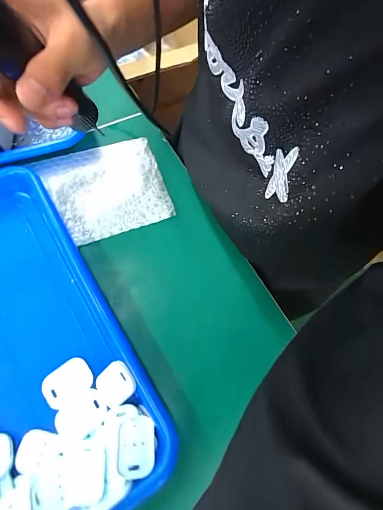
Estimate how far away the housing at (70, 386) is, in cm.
24.9
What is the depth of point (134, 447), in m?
0.215
